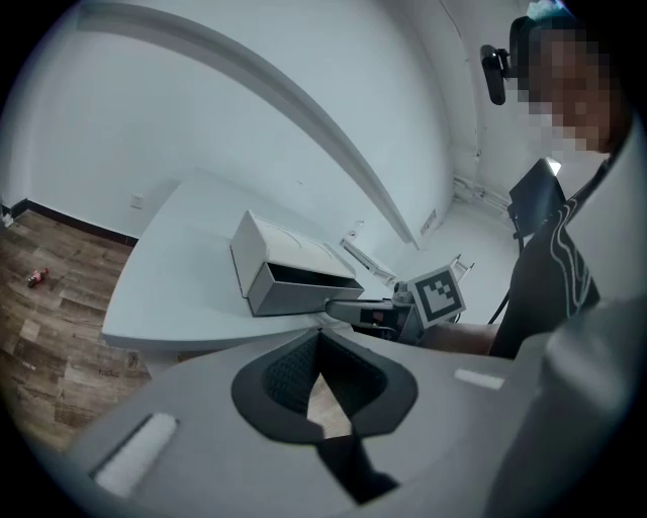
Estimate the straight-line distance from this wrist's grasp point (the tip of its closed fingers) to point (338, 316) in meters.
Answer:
0.118

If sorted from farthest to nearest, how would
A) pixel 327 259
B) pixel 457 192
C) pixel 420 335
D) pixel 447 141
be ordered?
pixel 457 192
pixel 447 141
pixel 327 259
pixel 420 335

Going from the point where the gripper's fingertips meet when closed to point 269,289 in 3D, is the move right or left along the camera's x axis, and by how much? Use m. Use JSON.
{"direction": "left", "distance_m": 0.067}

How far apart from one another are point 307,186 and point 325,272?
1.131 meters

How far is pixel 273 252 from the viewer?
0.657ft

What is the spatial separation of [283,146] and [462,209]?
12.678 ft

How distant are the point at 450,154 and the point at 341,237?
7.736ft

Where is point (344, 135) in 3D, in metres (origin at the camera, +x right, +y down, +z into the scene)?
(0.154, -0.912, 0.947)

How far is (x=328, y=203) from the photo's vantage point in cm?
140.4

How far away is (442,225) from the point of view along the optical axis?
9.654ft

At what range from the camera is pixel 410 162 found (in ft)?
4.725

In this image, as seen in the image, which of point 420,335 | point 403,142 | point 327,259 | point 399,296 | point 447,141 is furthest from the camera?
point 447,141

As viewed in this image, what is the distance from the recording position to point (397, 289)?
9.32 inches

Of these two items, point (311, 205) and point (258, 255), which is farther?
point (311, 205)

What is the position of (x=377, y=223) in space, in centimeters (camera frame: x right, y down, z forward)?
(73.8, -47.5, 198.6)

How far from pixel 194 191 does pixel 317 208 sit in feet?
3.586

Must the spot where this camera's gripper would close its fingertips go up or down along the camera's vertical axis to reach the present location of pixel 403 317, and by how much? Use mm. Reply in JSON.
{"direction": "down", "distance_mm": 23}

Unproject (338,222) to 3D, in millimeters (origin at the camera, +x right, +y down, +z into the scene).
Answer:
(159, -386, 1610)

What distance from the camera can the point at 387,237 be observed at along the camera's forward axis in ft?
7.680

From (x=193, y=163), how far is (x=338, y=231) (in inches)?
56.24

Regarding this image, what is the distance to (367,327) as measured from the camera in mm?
199

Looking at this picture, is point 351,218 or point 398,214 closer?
point 351,218

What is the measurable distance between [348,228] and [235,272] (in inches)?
64.42

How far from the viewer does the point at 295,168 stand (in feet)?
3.469

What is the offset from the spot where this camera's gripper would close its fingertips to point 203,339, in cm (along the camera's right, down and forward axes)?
(-12.2, 2.4, 0.3)

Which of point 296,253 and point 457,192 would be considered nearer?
point 296,253

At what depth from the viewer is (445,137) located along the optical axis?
58.22 inches
